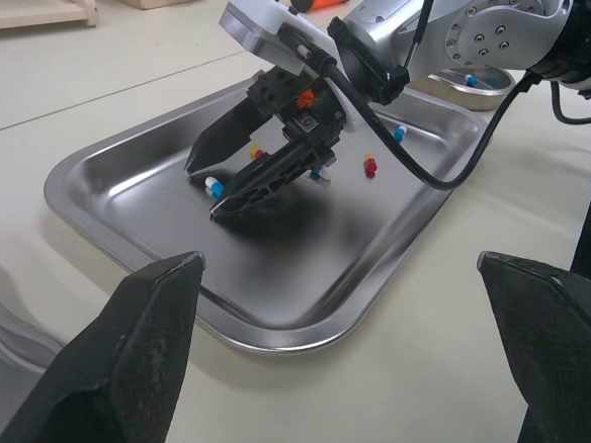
> Tell me whether the point at [241, 37] is closer to the camera than the point at [102, 176]. (yes/no)
yes
> Calculate the distance from the point at [460, 16] to the point at [343, 120]. (in centimetres) No need to be exact. Say it as you would aloud.
nine centimetres
> Estimate the real-world distance between the point at [217, 178] and the point at [102, 176]. (in centimetres) No need to be exact. Say it as you would aloud.
seven centimetres
> Can you tell how far the point at [217, 178] is from the camera (centimetres)? No need to be exact. Say it as you would aloud.
twenty-nine centimetres
> What is the depth value of the point at [460, 16] (centimetres)? No need to be exact. Say it as you would aloud.
twenty-three centimetres
> Find the depth of the point at [282, 316]. (in centimetres) No need to be exact. Say it as you would aloud.
twenty centimetres
> What's the range from the camera to the point at [343, 120] (centimetres)? No need to be exact. Say it as you would aloud.
twenty-four centimetres
> i need the depth for the point at [269, 215]
(in centimetres) No need to be exact. Say it as you would aloud.
twenty-six centimetres
